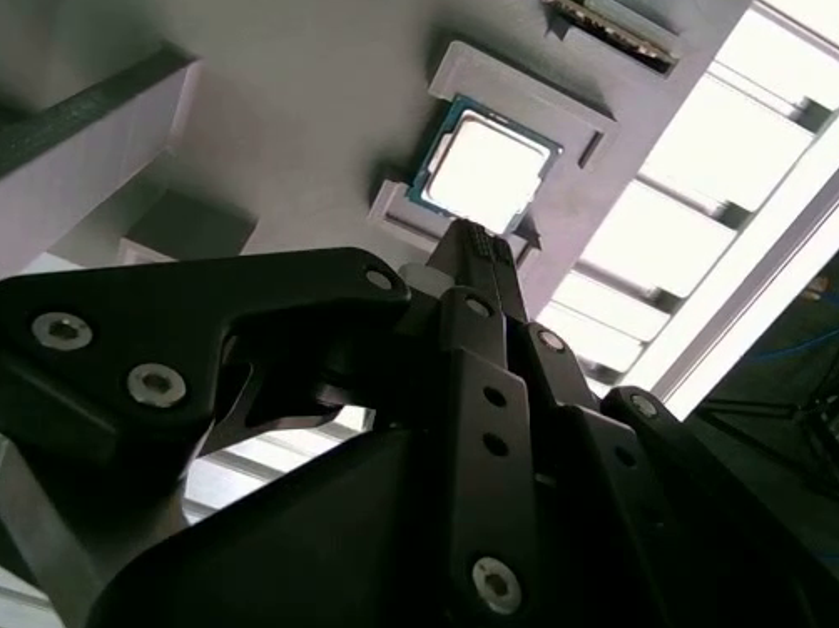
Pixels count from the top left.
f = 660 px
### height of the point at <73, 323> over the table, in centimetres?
15

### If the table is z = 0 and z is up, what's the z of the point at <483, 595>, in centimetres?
18

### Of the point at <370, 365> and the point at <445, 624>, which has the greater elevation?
point at <445, 624>

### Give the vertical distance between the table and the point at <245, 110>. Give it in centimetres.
0

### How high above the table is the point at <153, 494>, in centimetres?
16

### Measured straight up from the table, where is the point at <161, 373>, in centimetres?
15

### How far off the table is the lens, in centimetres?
21

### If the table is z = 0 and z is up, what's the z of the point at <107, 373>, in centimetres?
16

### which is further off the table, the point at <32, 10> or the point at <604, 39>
point at <604, 39>

